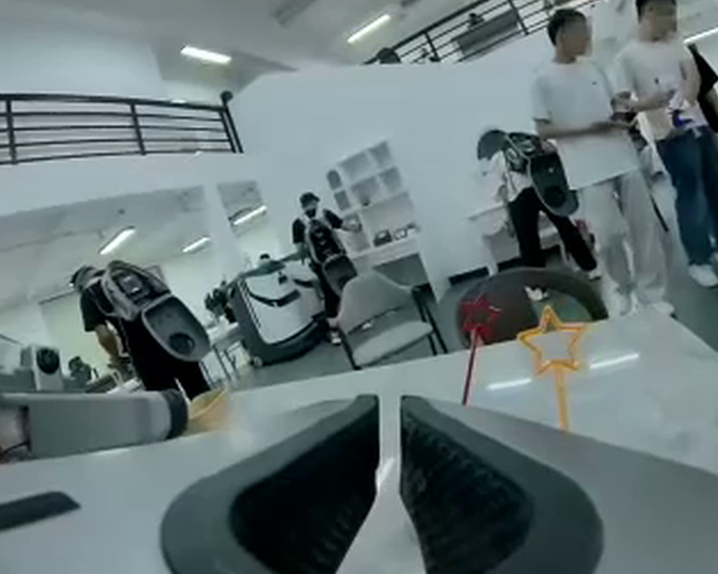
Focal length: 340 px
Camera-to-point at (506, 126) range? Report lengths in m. 3.13 metres
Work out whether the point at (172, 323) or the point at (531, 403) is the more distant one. the point at (172, 323)
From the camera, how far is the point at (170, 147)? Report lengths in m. 4.22 metres
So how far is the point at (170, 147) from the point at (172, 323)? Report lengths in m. 3.51 metres
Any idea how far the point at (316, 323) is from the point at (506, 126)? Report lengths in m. 3.04 metres
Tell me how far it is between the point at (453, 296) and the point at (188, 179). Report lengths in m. 3.53 metres
